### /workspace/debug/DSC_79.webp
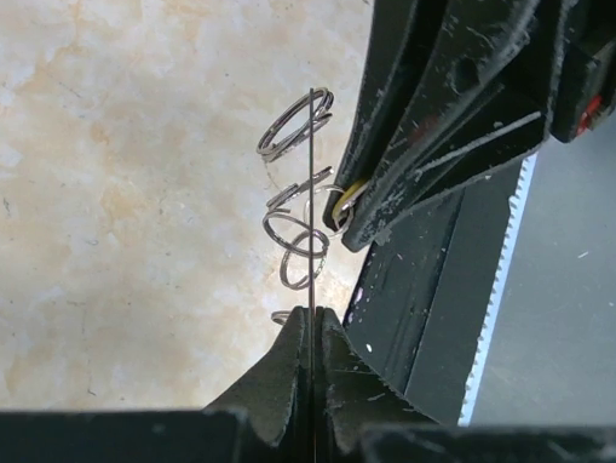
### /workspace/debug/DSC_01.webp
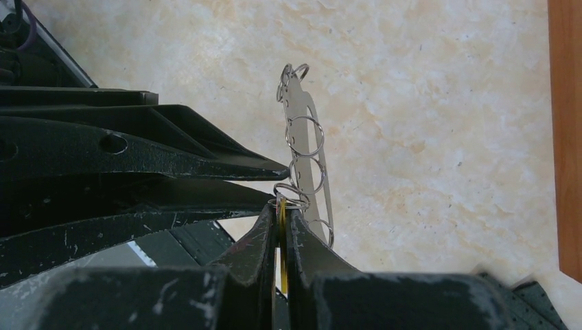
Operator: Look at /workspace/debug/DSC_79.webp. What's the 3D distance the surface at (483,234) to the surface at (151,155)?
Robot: That's roughly 28.1 centimeters.
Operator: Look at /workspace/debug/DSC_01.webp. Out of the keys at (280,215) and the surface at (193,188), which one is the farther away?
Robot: The surface at (193,188) is farther.
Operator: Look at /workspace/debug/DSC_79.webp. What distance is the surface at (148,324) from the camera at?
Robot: Looks like 32.9 centimeters.
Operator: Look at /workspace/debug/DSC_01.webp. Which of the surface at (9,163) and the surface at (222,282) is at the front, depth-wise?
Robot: The surface at (222,282) is closest.
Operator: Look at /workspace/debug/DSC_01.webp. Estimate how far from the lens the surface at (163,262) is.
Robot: Estimated at 44.1 centimeters.
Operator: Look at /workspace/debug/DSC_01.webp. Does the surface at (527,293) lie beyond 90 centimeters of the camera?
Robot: No.
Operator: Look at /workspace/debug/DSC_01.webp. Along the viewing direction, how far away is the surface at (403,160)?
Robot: That's 39.2 centimeters.
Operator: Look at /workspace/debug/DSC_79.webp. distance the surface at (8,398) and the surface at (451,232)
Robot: About 34.0 centimeters apart.
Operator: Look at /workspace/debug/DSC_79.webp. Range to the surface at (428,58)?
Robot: Roughly 14.9 centimeters from the viewpoint.
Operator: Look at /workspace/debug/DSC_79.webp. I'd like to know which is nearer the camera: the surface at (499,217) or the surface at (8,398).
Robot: Going with the surface at (8,398).
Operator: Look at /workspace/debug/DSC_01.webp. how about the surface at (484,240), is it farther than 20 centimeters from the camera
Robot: Yes.
